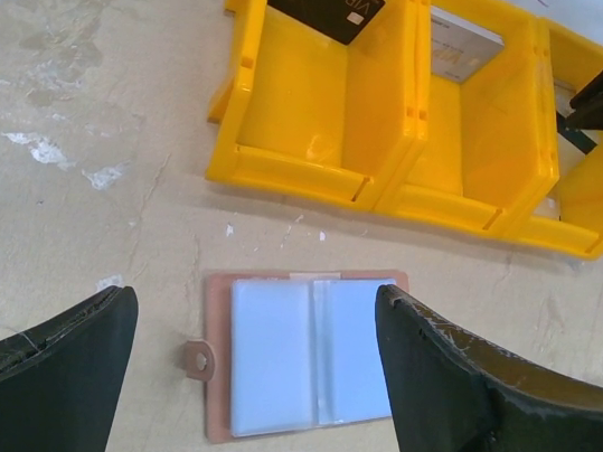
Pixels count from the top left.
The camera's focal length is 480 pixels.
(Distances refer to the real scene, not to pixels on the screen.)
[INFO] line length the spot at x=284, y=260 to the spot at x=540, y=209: 0.259 meters.
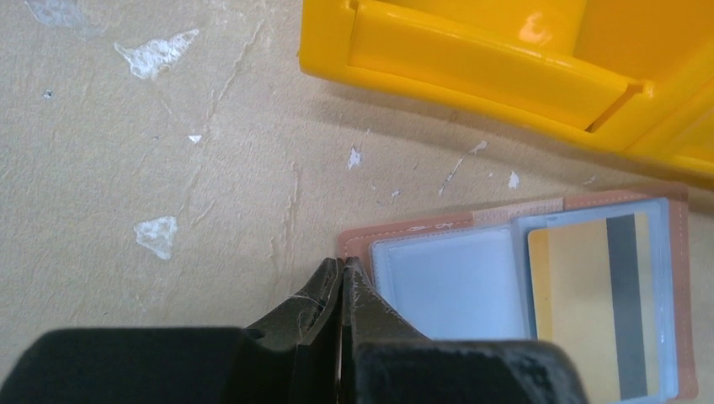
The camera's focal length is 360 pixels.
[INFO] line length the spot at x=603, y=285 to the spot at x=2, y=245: 0.248 meters.
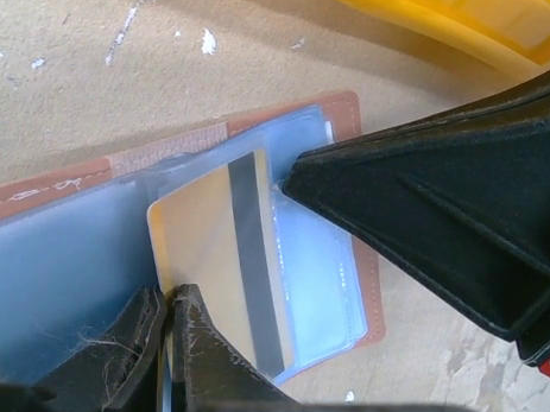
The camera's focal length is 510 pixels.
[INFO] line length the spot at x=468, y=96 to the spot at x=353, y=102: 0.076 meters.
